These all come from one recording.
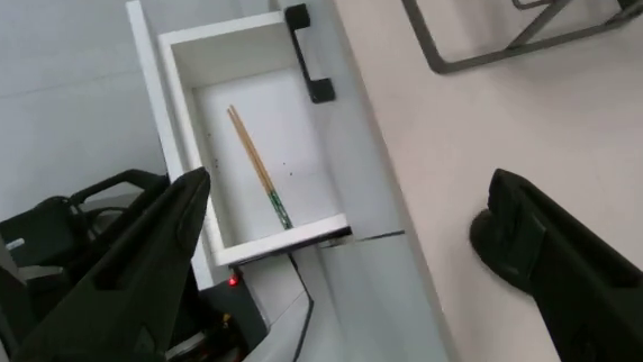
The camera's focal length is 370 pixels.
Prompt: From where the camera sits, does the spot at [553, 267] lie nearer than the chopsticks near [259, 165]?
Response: yep

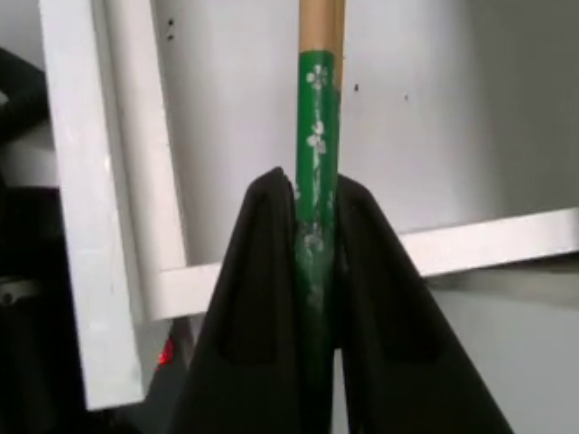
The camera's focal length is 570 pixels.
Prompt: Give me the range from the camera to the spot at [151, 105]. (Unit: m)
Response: 0.215m

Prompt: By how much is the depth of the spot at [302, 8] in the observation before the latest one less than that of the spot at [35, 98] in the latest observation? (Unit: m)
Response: 0.124m

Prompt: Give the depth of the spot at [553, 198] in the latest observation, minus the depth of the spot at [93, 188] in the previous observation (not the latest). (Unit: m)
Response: -0.368m

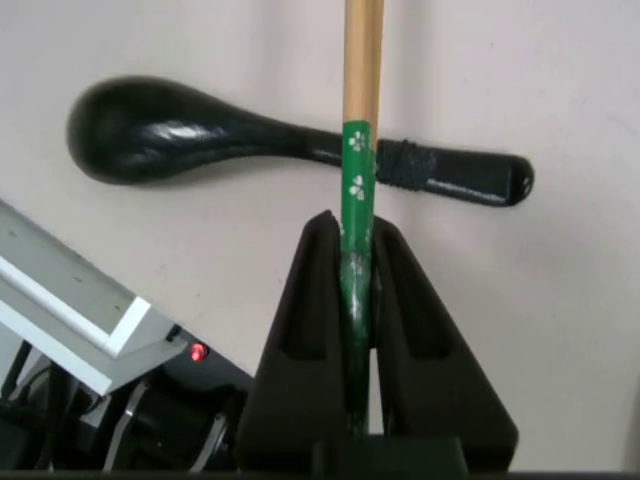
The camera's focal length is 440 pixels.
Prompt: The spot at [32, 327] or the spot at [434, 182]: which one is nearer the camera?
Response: the spot at [434, 182]

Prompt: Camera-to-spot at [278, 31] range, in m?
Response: 0.163m

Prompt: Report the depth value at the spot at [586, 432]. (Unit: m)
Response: 0.148m

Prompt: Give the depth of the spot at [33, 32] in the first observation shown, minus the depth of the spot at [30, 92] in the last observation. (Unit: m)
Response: 0.854m

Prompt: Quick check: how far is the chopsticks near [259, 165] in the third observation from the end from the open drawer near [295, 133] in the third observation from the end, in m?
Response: 0.082m

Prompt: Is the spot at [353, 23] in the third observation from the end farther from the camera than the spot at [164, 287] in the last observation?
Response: yep

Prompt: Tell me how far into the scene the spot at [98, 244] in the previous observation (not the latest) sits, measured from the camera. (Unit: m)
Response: 0.184m

